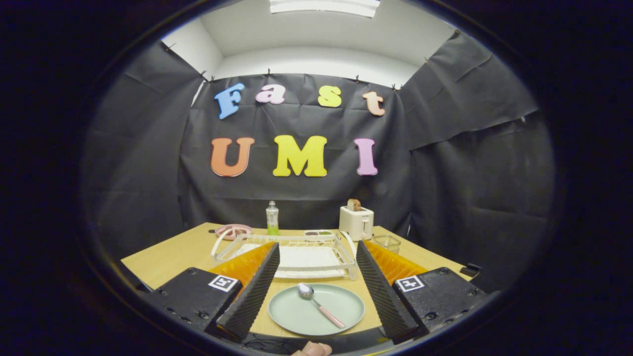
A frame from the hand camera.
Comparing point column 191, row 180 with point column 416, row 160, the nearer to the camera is point column 191, row 180.
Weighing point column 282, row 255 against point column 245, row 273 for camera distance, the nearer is point column 245, row 273.
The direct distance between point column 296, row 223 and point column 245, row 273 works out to 946 mm.
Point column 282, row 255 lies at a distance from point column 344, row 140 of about 905 mm.
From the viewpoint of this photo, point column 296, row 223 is 989 mm away.
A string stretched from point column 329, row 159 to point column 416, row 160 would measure 686 mm.
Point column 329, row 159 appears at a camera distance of 1049 mm.
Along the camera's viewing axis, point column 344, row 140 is 1071 mm out.
